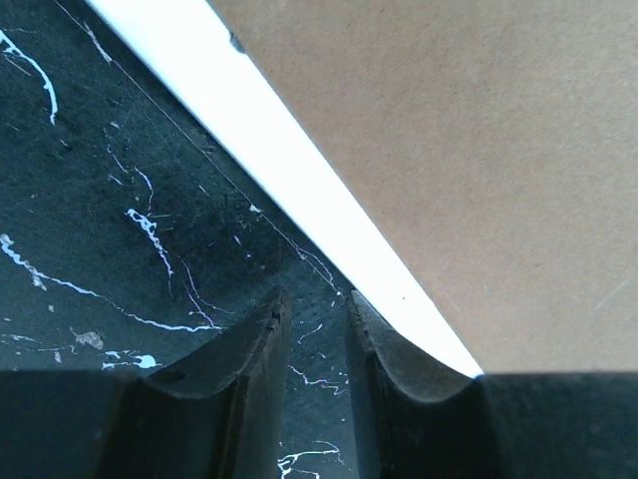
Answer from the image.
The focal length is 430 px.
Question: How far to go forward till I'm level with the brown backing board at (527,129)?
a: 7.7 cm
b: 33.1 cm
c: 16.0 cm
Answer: a

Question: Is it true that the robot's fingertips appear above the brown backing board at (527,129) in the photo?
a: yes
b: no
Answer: b

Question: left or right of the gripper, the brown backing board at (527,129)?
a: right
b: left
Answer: a

